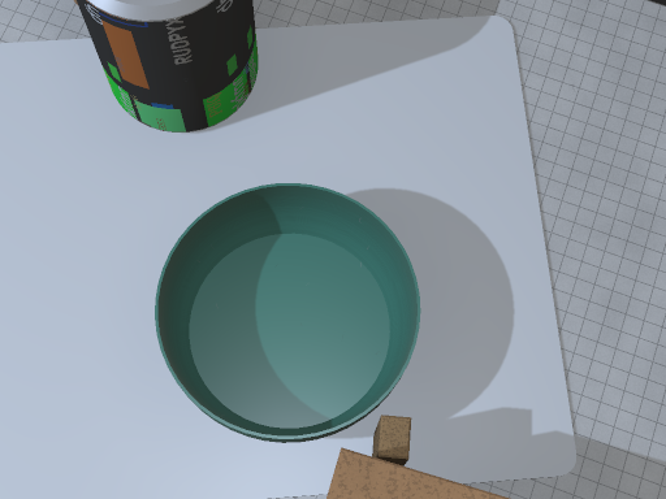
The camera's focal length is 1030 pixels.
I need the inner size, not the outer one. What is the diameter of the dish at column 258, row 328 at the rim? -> 4in.
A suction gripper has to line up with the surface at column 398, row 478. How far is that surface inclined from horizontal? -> 0 degrees.
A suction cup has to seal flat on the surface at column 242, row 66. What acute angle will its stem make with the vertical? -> 90 degrees.
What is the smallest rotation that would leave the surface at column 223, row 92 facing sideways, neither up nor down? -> 0 degrees.
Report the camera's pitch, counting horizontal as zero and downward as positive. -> 71 degrees.
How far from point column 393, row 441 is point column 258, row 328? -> 4in.
